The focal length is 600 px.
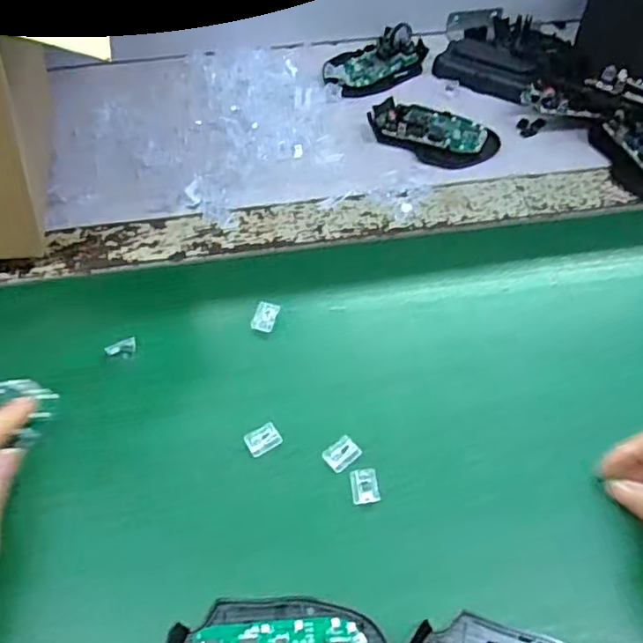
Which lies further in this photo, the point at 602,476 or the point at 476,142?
the point at 476,142

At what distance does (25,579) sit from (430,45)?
0.570 m

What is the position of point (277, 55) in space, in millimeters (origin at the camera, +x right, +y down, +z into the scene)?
(-44, -265, 603)

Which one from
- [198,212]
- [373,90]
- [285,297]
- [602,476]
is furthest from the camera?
[373,90]

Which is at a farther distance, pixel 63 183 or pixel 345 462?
pixel 63 183

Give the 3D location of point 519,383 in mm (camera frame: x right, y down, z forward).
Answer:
(135, 42, 411)

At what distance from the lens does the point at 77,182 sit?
1.666 feet

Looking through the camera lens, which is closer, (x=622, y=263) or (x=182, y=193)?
(x=622, y=263)

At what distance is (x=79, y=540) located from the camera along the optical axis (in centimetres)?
34.2

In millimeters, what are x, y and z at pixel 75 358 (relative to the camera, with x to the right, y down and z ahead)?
(-170, 26, 417)

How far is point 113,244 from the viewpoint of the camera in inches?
18.46

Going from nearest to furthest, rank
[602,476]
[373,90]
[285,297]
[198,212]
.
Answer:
[602,476]
[285,297]
[198,212]
[373,90]

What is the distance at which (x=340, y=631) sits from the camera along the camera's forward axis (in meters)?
0.311

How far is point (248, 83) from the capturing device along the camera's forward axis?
0.573m

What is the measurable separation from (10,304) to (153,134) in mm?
200

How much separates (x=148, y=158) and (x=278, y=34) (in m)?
0.635

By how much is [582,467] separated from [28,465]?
13.49 inches

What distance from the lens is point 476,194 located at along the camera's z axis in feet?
1.617

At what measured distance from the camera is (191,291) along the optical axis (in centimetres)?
44.6

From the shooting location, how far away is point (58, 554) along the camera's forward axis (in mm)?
338

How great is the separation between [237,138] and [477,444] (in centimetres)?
33.0

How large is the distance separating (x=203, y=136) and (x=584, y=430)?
0.391m

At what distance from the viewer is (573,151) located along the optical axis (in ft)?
1.707
